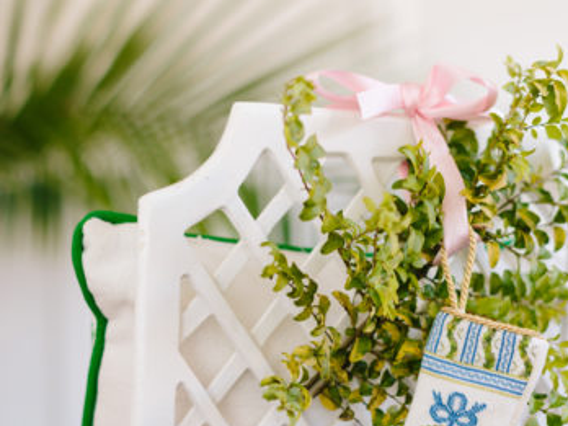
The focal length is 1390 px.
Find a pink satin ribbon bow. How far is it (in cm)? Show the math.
Pixel: (421, 121)
Edges: (337, 71), (467, 239)
Size in the image = sqrt((467 - 337)**2 + (239 - 71)**2) = 212 px
True size ~ 14.3 cm
Distance = focal length * true size / size in the image = 1390 * 14.3 / 212 = 93.8 cm
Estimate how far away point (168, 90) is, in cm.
117.9
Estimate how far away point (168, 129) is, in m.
1.185
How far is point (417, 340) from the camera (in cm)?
92.7
